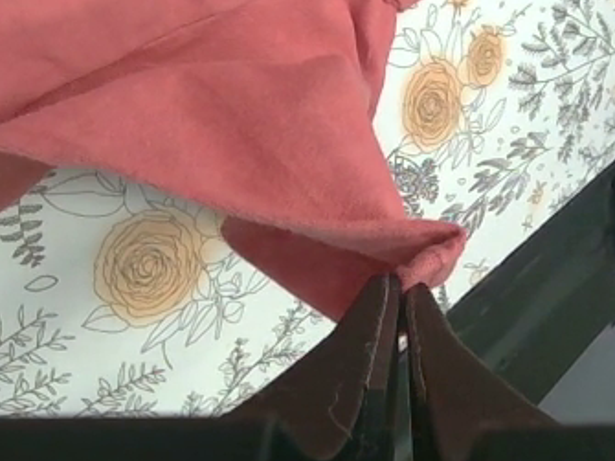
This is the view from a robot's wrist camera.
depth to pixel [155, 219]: 25 cm.
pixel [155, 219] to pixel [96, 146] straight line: 7 cm.
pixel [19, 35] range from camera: 21 cm.
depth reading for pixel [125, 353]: 26 cm.
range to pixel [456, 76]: 33 cm.
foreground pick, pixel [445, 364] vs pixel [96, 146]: Pixel [445, 364].
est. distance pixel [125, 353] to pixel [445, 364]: 18 cm.
